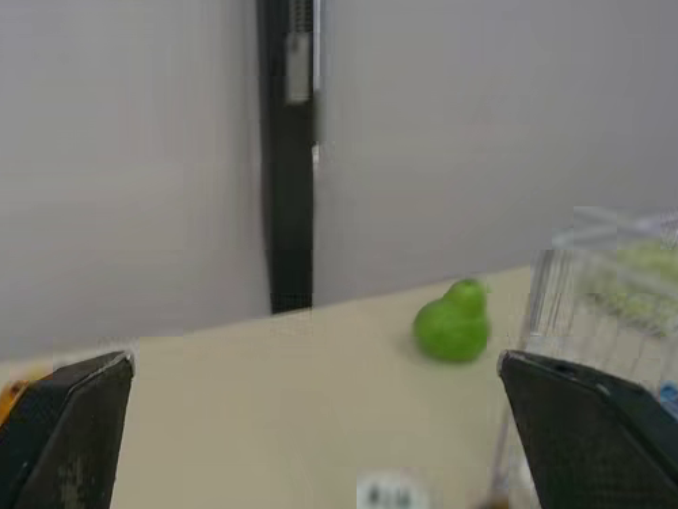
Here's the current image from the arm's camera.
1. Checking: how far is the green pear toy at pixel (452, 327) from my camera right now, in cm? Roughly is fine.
52 cm
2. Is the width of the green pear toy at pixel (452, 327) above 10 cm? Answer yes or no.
no
